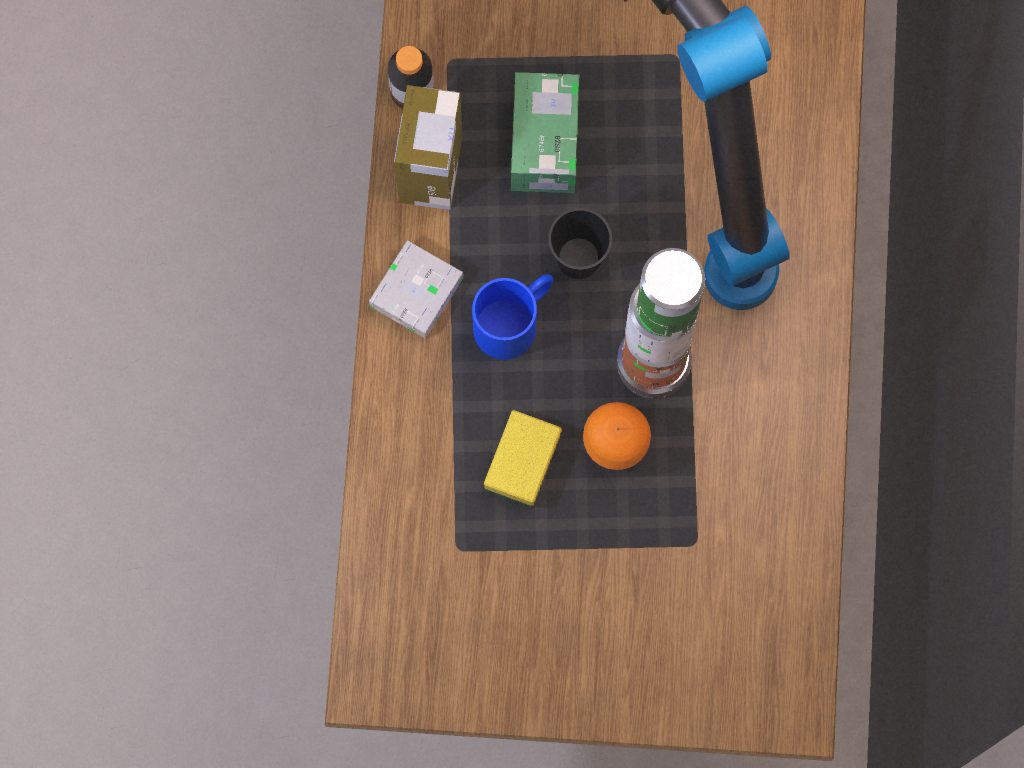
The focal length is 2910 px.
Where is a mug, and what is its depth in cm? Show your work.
Pixel: (507, 315)
Edges: (491, 356), (516, 280)
Apparent size = √((516 − 491)² + (356 − 280)²) = 80 px
Real size ≈ 9.3 cm
Distance = focal length × real size / apparent size = 2910 × 9.3 / 80 = 338.3 cm
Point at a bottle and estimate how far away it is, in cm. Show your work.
Pixel: (408, 72)
Edges: (390, 86), (430, 60)
Apparent size = √((430 − 390)² + (86 − 60)²) = 48 px
Real size ≈ 5.6 cm
Distance = focal length × real size / apparent size = 2910 × 5.6 / 48 = 339.5 cm
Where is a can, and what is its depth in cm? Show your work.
Pixel: (670, 292)
Edges: (640, 286), (700, 298)
Apparent size = √((700 − 640)² + (298 − 286)²) = 61 px
Real size ≈ 6.3 cm
Distance = focal length × real size / apparent size = 2910 × 6.3 / 61 = 300.5 cm
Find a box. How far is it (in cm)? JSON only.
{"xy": [428, 147], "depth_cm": 326.0}
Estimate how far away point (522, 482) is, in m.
3.30
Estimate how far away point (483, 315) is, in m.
3.37
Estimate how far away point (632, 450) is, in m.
3.28
